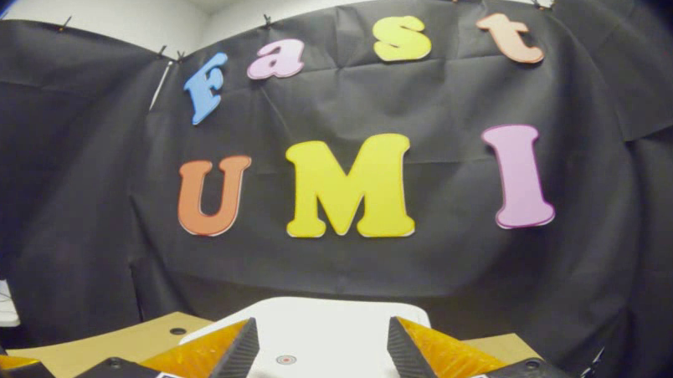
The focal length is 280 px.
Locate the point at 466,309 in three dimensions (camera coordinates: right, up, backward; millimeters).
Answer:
(342, -344, -566)

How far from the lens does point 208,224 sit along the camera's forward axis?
31.55 inches

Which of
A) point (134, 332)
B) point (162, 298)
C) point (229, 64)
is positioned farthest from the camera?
point (229, 64)

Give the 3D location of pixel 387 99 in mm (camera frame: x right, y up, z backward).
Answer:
(146, 294, -718)

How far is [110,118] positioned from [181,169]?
20.18 inches

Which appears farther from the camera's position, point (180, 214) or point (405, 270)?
point (180, 214)

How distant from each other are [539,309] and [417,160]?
0.592m

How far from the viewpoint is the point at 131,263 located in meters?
0.823

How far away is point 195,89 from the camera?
0.970 meters

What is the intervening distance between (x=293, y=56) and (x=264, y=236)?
0.715m

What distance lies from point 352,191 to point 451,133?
1.044 ft

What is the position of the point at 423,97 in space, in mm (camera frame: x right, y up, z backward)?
(246, 298, -691)

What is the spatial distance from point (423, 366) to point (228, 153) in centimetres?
88.1

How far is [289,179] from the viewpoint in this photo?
2.484ft

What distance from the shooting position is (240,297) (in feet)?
2.385

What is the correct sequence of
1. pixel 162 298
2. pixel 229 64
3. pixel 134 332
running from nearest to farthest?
pixel 134 332 < pixel 162 298 < pixel 229 64

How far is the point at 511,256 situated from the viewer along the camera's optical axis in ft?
1.775

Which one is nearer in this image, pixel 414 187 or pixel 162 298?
pixel 414 187

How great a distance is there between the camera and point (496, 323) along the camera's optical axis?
54.6 centimetres

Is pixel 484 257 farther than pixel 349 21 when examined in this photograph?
No

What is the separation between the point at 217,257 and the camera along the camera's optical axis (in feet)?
2.529

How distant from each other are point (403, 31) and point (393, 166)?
21.98 inches

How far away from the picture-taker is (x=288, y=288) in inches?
27.29
